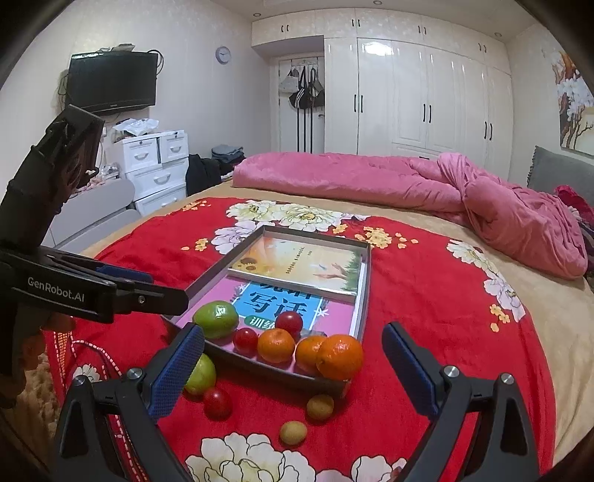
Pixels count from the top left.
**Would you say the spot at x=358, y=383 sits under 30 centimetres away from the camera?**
yes

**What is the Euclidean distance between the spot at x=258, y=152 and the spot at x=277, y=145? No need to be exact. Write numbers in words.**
forty-four centimetres

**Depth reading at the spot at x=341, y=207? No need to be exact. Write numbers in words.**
seventy centimetres

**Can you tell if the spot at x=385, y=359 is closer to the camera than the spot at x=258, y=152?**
yes

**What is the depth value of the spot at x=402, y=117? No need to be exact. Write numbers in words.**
two hundred centimetres

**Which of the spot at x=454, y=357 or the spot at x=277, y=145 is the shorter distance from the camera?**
the spot at x=454, y=357

